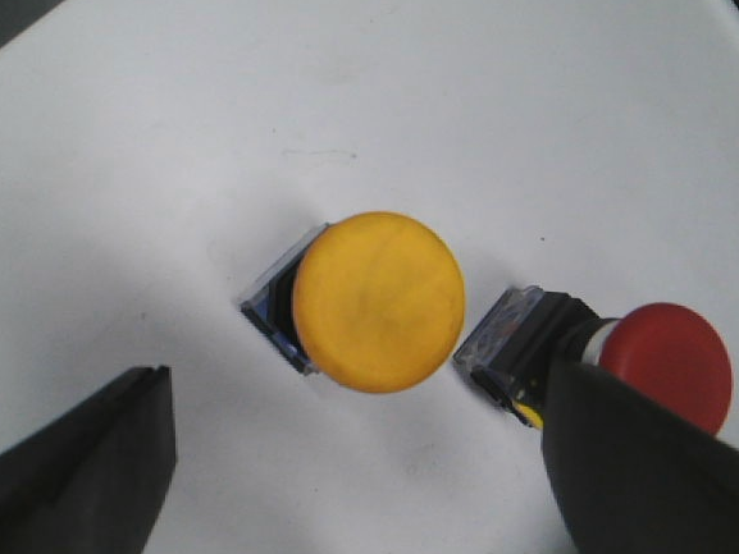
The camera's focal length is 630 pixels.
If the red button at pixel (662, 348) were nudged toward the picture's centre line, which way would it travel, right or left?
Left
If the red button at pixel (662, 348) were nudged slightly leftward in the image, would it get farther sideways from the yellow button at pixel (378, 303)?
No
